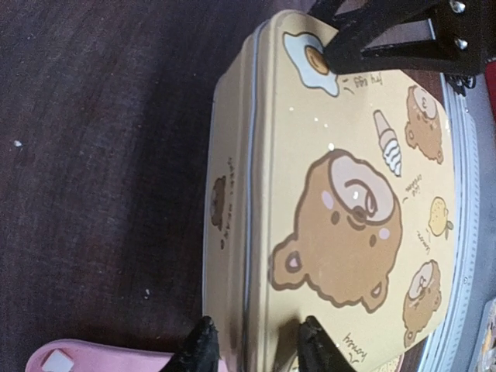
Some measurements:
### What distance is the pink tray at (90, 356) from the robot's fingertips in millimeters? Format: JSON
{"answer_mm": 101}

